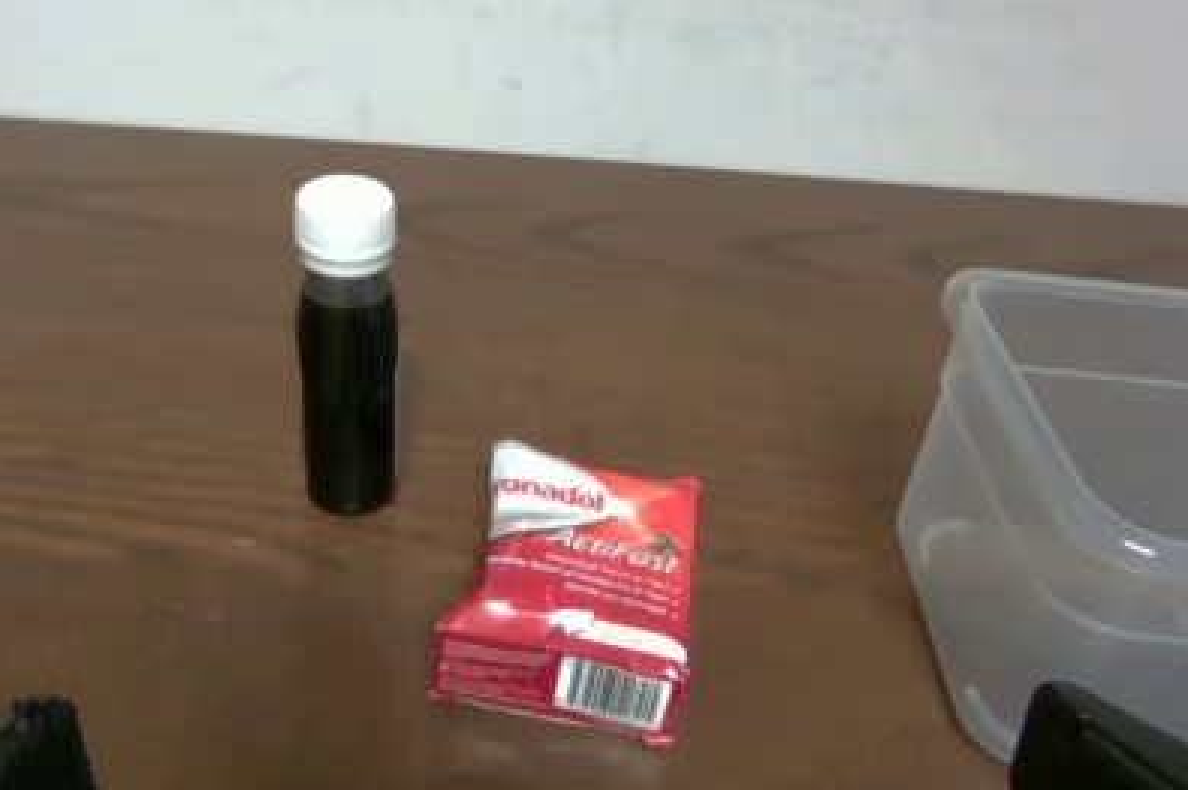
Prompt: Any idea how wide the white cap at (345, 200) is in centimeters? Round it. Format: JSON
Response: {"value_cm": 3}

